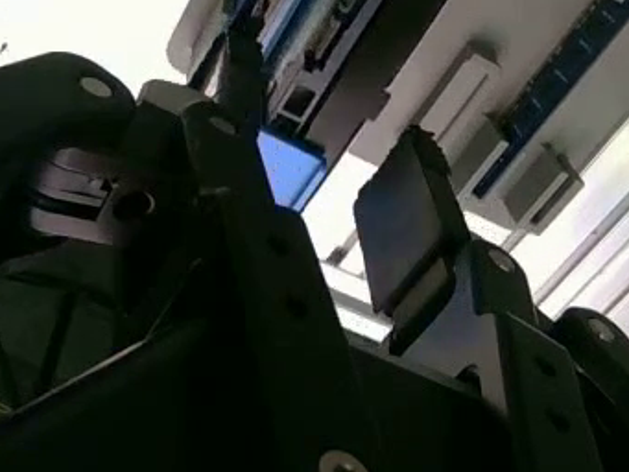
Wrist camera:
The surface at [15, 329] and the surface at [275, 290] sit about 140 centimeters from each other.
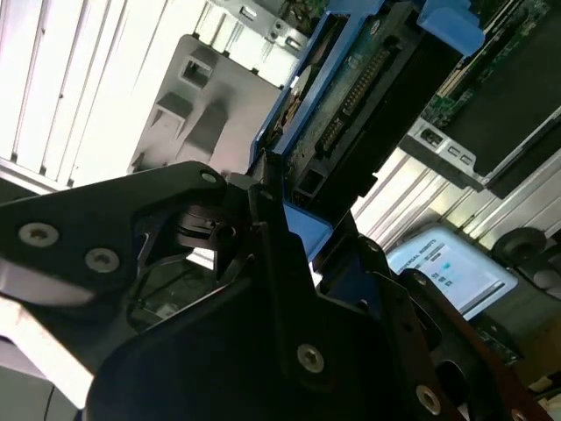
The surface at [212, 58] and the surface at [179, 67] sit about 5 centimeters from each other.
